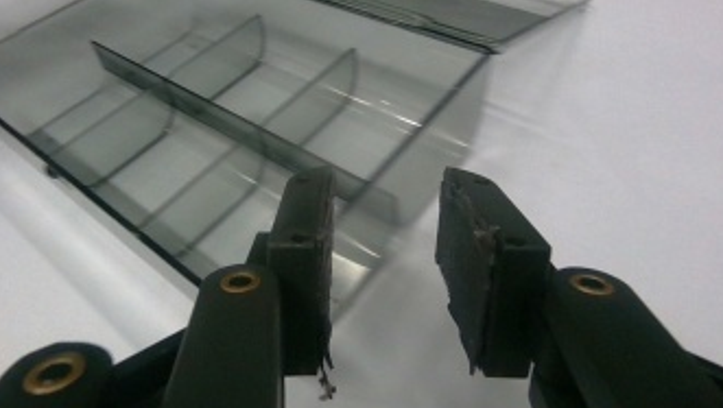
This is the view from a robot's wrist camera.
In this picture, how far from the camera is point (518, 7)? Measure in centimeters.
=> about 26.1 cm
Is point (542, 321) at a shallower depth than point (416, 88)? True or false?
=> true
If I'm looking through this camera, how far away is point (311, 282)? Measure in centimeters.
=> about 7.3 cm
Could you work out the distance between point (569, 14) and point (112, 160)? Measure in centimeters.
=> about 23.9 cm
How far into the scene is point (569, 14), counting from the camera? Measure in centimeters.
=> about 25.4 cm
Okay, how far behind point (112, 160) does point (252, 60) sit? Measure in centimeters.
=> about 3.9 cm
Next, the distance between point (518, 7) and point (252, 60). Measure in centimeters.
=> about 14.8 cm
